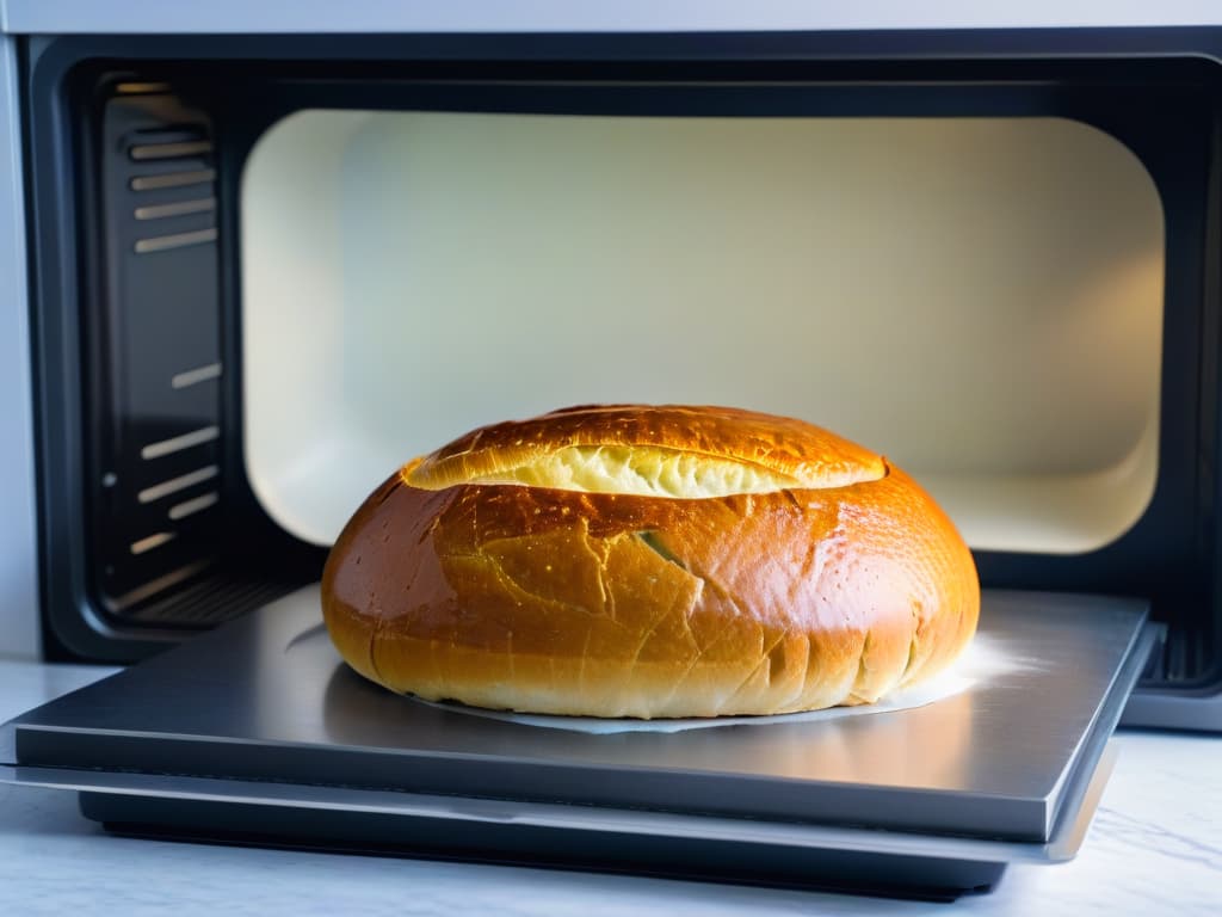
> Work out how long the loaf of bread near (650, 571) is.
Approx. 0.250 m.
